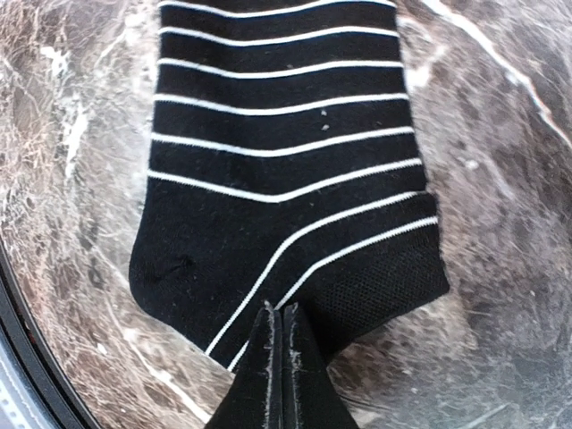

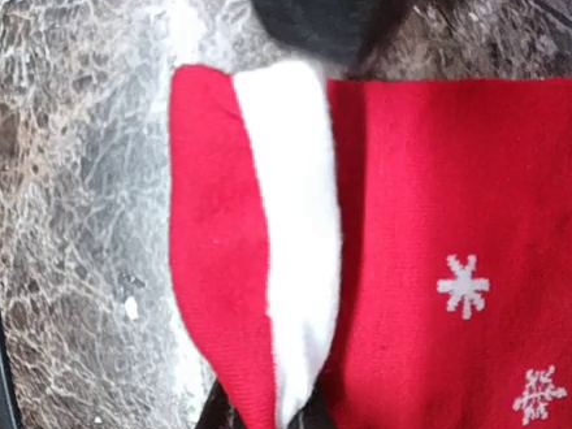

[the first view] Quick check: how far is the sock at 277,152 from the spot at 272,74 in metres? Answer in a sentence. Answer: The distance from the sock at 277,152 to the spot at 272,74 is 0.025 m.
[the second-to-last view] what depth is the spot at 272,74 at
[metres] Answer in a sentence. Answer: Along the camera's viewing axis, the spot at 272,74 is 0.087 m out.
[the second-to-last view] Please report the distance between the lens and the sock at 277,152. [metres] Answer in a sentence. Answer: The camera is separated from the sock at 277,152 by 0.088 m.
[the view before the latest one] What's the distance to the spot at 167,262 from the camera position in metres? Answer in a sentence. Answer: Relative to the camera, the spot at 167,262 sits at a depth of 0.095 m.
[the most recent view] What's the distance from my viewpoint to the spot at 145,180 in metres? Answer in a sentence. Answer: The camera is separated from the spot at 145,180 by 0.095 m.
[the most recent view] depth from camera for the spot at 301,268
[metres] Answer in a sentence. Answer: Along the camera's viewing axis, the spot at 301,268 is 0.070 m out.
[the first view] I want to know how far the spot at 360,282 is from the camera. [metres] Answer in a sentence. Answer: The spot at 360,282 appears at a camera distance of 0.083 m.
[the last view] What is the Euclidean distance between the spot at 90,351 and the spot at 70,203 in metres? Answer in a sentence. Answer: The straight-line distance between the spot at 90,351 and the spot at 70,203 is 0.037 m.
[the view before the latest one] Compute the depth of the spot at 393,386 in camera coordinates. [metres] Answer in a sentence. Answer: Judging by eye, the spot at 393,386 is 0.089 m from the camera.
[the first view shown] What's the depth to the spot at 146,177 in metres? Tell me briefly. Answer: The spot at 146,177 is at a depth of 0.099 m.
